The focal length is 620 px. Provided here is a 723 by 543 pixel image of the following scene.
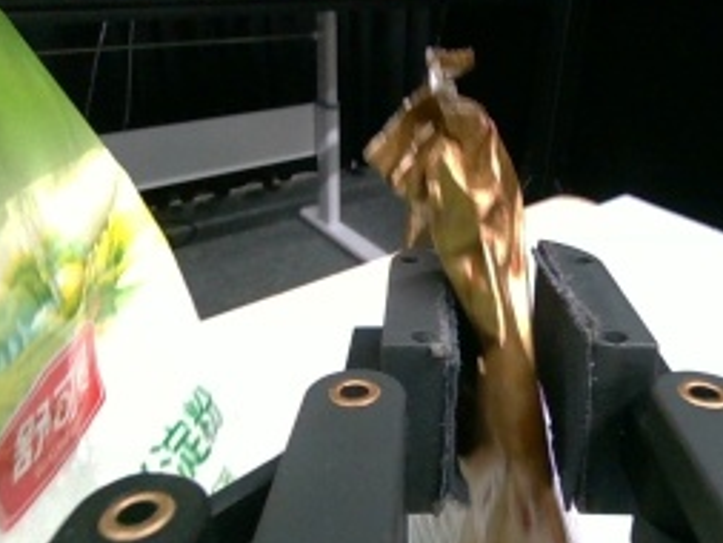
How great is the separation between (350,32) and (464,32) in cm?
75.4

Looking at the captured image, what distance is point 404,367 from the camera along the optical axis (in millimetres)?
79

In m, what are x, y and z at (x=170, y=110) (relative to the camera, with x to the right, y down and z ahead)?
(-0.494, -0.424, 1.684)

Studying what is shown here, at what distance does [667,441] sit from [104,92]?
67.43 inches

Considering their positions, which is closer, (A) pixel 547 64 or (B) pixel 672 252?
(B) pixel 672 252

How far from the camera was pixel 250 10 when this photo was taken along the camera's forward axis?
3.243 ft

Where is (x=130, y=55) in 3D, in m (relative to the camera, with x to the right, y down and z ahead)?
(-0.556, -0.526, 1.571)

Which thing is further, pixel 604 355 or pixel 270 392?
pixel 270 392

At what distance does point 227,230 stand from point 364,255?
0.445 metres

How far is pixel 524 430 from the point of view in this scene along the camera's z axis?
3.34 inches

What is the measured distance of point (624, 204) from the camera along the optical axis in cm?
50.7

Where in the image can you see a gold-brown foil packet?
(470, 201)

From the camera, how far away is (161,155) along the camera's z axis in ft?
5.223

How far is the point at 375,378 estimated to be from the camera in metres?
0.074

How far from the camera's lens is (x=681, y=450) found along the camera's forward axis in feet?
0.197

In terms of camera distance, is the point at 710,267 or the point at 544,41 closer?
the point at 710,267

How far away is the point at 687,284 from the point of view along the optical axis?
396 millimetres

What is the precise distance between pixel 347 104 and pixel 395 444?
2.189m
